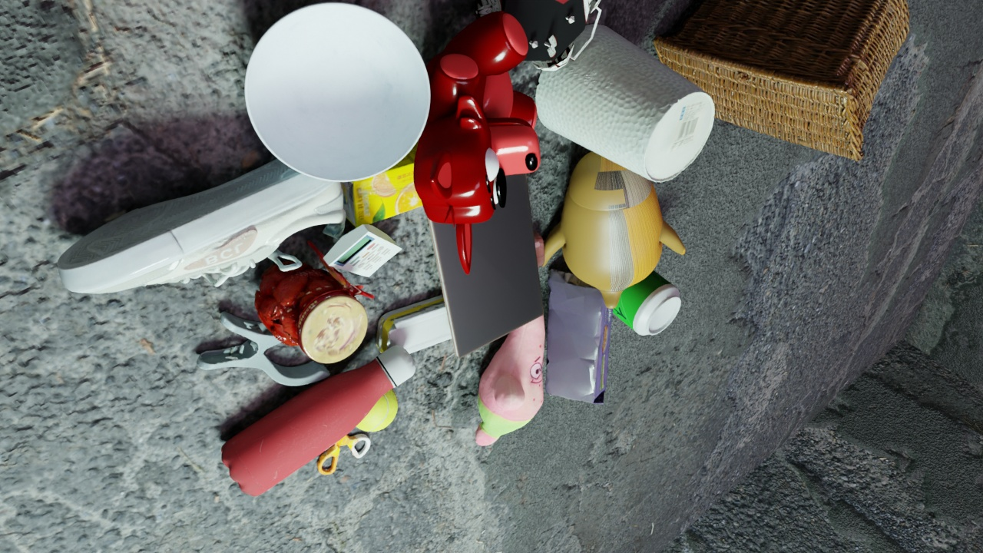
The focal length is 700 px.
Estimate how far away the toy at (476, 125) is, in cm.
65.1
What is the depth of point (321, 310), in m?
0.652
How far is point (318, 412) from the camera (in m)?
0.791
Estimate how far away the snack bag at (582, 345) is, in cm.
103.6
